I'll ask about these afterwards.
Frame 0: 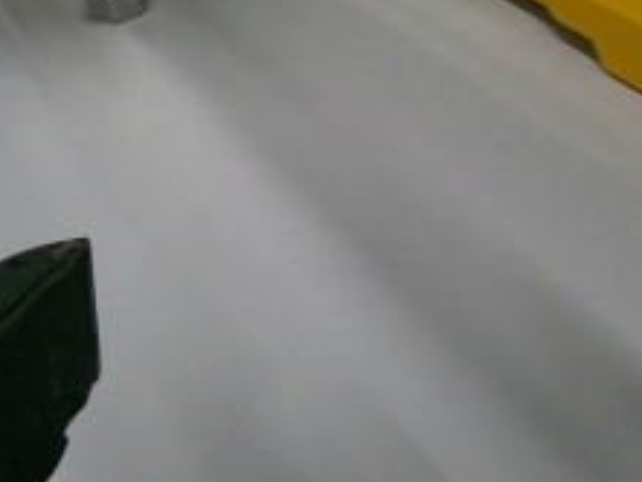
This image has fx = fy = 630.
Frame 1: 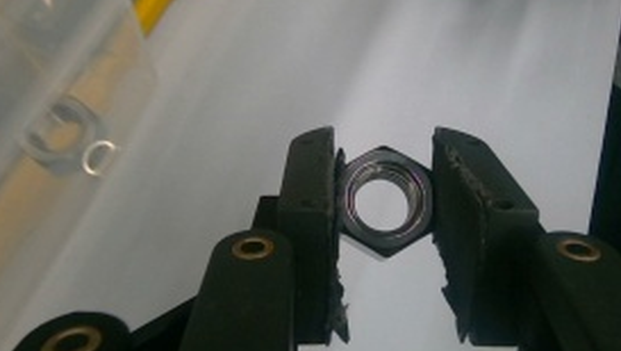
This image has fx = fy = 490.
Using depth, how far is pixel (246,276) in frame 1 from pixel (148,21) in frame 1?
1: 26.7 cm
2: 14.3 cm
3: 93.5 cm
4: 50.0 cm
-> 1
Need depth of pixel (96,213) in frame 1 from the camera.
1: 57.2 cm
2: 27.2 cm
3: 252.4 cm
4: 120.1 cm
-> 2
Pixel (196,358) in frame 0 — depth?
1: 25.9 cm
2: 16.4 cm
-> 2
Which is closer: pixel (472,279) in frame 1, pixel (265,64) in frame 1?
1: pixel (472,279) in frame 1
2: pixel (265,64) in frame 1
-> 1
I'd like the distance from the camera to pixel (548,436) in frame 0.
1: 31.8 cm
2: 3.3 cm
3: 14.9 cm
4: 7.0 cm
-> 3
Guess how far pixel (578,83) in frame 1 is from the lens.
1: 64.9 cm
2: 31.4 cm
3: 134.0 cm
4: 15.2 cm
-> 2
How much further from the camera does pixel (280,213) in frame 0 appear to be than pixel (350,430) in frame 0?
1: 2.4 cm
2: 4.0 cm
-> 2
